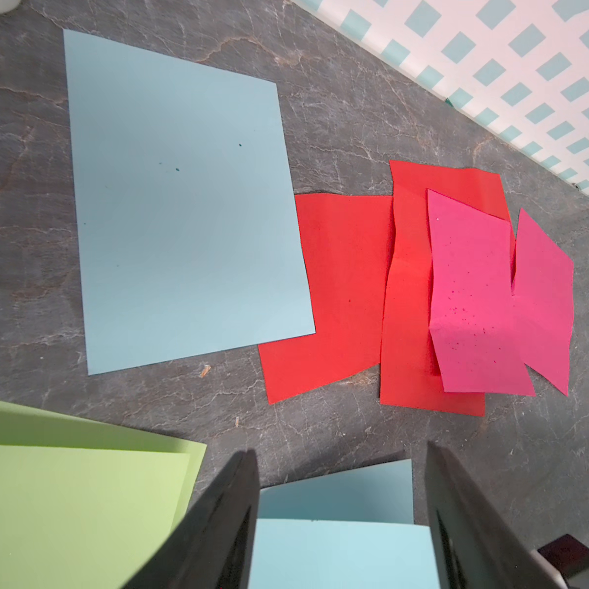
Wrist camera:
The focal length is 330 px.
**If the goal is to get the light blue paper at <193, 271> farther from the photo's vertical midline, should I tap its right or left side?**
Right.

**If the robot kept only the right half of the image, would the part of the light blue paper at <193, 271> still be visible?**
No.

